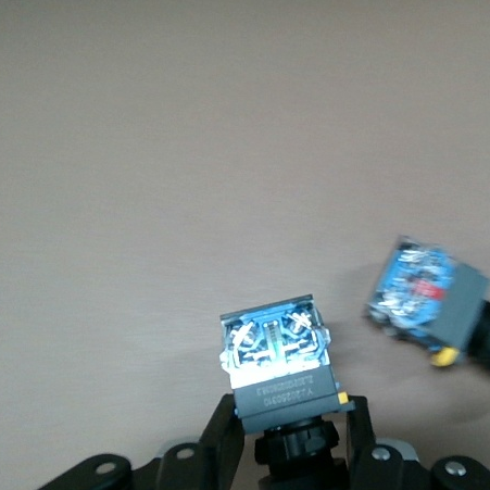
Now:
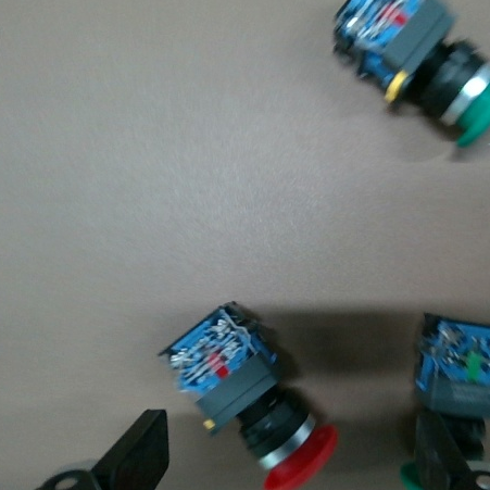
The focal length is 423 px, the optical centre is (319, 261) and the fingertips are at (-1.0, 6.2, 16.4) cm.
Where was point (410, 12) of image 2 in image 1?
[445, 285]
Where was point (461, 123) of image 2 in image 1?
out of view
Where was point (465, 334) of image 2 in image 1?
out of view
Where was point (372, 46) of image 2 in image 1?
[412, 324]
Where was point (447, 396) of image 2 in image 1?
out of view
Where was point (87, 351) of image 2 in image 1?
out of view
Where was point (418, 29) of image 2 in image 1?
[459, 301]
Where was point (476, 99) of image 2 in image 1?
out of view
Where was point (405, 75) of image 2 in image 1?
[457, 349]
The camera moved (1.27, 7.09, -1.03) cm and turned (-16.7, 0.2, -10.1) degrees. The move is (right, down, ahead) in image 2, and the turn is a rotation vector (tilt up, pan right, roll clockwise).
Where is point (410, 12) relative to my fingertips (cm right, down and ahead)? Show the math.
In image 1: (445, 285)
Lens distortion: small
With the camera's turn undone = (445, 285) rotated by (16.7, -0.2, 10.1) degrees = (450, 183)
Parallax in y = 183 - 12 = 171 px
Pixels from centre = 183 - 261 = -78 px
Depth = (focal length * move down - pixels from centre * move ahead) / parallax = (423 * 7.09 - (-78) * (-1.03)) / 171 = (2999.07 - 80.34) / 171 = 2918.73 / 171 = 17.1 cm
Right of the camera = (x - centre x) * depth / focal length = (410 - 319) * 17.1 / 423 = 3.7 cm
Down from the camera = (y - centre y) * depth / focal length = (12 - 261) * 17.1 / 423 = -10.1 cm
From the fingertips = (right, down, depth) - fingertips = (3.7, -10.1, 17.1) - (-1.0, 6.2, 16.4) = (4.7, -16.3, 0.7) cm
If I closed now, would that point be between the fingertips? no
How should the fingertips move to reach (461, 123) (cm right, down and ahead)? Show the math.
In image 1: out of view, so can't triangulate
Depth by eye ≈ 18.1 cm
Right of the camera = (x - centre x) * depth / focal length = (461 - 319) * 18.1 / 423 = 6.1 cm
Down from the camera = (y - centre y) * depth / focal length = (123 - 261) * 18.1 / 423 = -5.9 cm
From the fingertips = (right, down, depth) - fingertips = (6.1, -5.9, 18.1) - (-1.0, 6.2, 16.4) = (7.1, -12.1, 1.7) cm
If I closed now, would that point be between the fingertips? no
